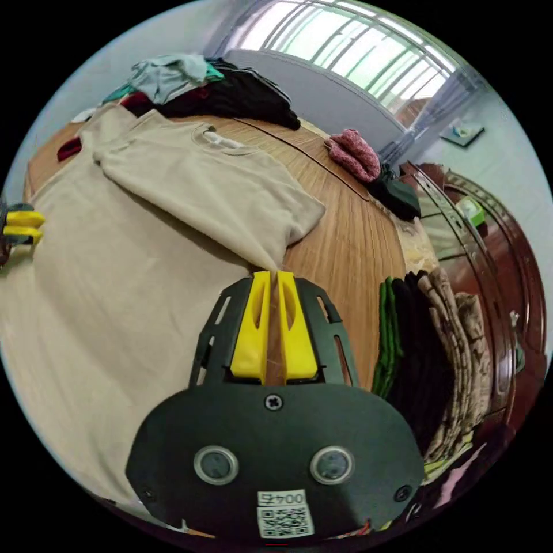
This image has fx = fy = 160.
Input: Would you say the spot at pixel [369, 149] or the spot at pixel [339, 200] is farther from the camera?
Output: The spot at pixel [369, 149] is deeper.
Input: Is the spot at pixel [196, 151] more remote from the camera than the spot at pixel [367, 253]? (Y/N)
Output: N
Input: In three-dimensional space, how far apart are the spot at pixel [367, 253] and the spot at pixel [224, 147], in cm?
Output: My estimate is 56.2 cm.
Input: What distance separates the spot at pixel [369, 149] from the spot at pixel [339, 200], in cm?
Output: Around 54.5 cm.
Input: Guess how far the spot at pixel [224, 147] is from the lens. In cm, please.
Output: Depth: 37.5 cm.
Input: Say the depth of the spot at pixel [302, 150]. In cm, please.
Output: It's 61.7 cm away.
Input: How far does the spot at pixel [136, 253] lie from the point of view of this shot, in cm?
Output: 18.7 cm, roughly.
